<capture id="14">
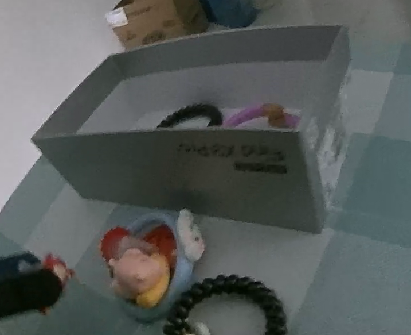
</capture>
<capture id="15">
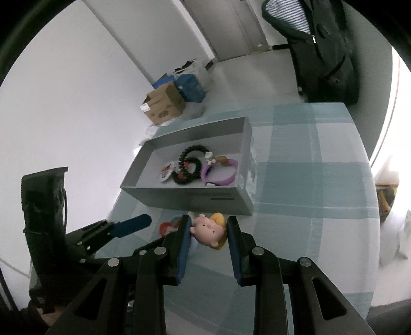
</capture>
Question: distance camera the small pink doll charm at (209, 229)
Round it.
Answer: 11 centimeters.

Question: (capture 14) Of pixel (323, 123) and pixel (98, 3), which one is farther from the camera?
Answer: Pixel (98, 3).

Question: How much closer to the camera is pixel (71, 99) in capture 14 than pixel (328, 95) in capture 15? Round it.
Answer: 5 centimeters.

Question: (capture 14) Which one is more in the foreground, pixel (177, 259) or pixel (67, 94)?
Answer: Pixel (177, 259).

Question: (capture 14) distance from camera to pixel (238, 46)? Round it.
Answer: 22 centimeters.

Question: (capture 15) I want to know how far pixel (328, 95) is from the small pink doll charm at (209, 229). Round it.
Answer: 45 centimeters.

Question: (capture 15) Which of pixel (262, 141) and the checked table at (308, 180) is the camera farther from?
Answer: Pixel (262, 141).

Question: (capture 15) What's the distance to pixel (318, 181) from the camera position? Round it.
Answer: 15 centimeters.

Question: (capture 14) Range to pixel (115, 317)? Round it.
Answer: 17 centimeters.

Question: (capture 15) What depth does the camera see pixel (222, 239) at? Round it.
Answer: 11 centimeters.

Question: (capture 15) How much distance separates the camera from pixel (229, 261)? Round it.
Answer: 15 centimeters.

